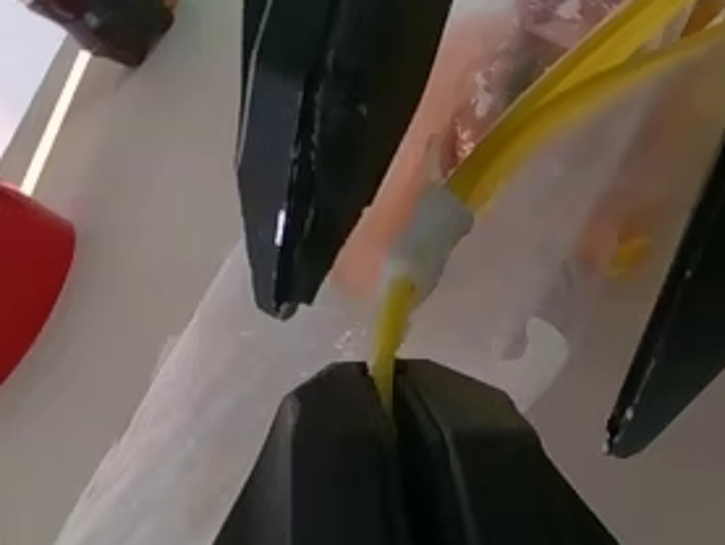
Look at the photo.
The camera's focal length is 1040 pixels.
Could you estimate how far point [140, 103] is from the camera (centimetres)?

Approximately 58 cm

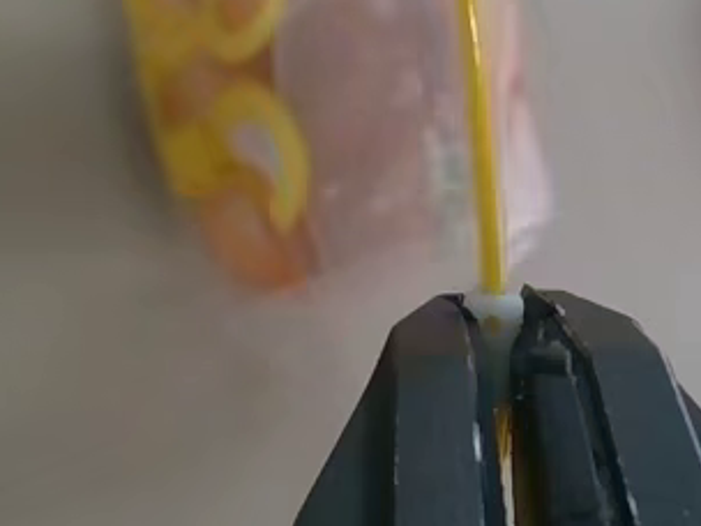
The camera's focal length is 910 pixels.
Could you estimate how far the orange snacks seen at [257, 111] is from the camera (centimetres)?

Approximately 14 cm

